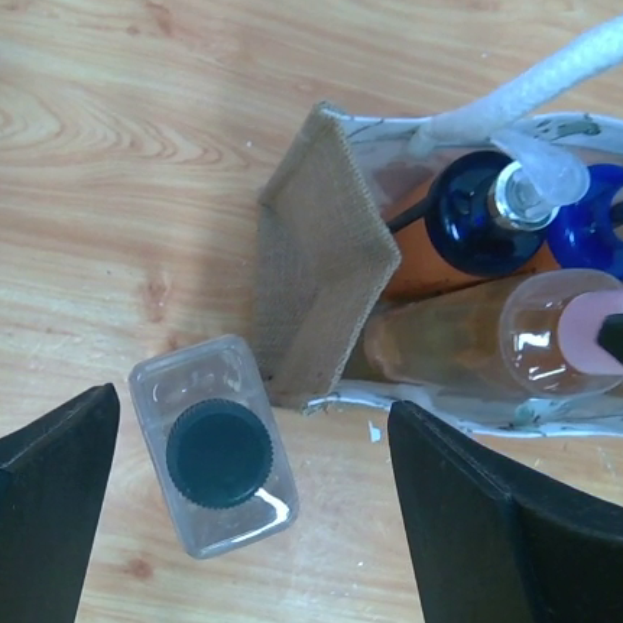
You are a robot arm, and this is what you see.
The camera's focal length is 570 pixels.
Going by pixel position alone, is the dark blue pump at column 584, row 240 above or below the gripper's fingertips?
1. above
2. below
1. above
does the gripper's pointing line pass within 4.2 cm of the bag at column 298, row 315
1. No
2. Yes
1. No
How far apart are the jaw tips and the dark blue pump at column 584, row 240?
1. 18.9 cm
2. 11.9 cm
1. 18.9 cm
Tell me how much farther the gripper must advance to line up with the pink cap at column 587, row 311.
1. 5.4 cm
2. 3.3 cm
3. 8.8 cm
1. 5.4 cm
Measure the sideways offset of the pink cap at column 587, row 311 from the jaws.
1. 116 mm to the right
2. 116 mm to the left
1. 116 mm to the right
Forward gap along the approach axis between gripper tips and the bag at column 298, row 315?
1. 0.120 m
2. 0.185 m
1. 0.120 m
